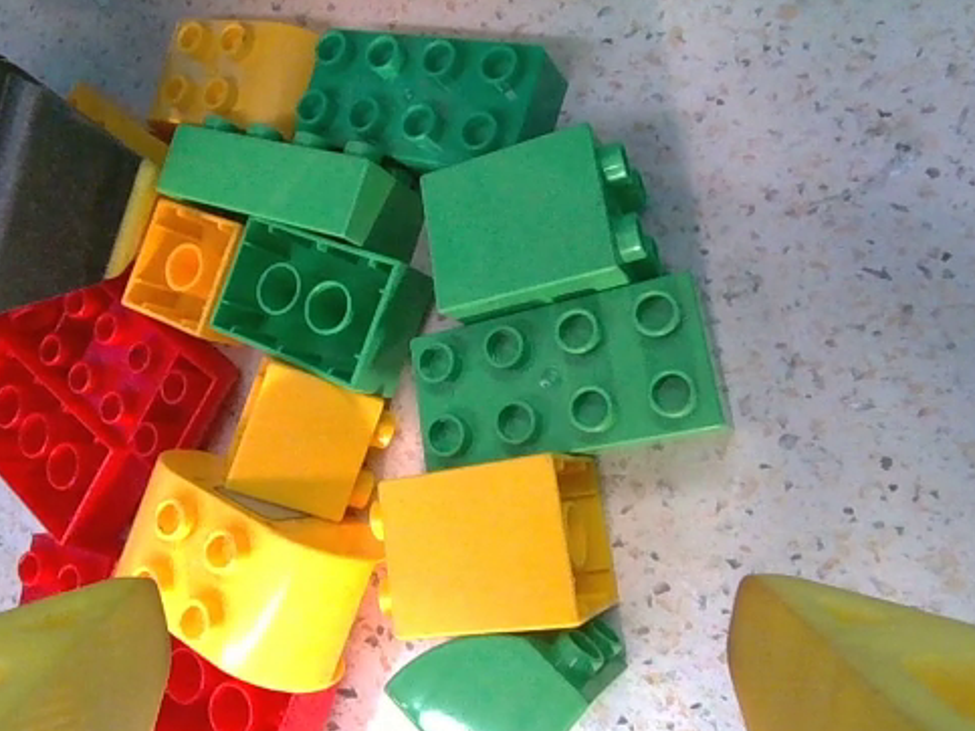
Q1. If I nudge the gripper to the left, will it move away from the red lego seen at (89, 388)?
A1. No.

Q2. Across the image, toward the red lego seen at (89, 388), which way does the green brick seen at (435, 103) need to go? Left or right?
A2. Left.

Q3. For moving the red lego seen at (89, 388) to the green brick seen at (435, 103), state the direction in the image: up or down.
A3. Up.

Q4. do the fingertips undershoot the red lego seen at (89, 388) when the gripper goes 30 centimeters forward?
A4. No.

Q5. If the gripper travels 25 centimeters the way it's pointing, do its fingertips pass the point level with the green brick seen at (435, 103)?
A5. Yes.

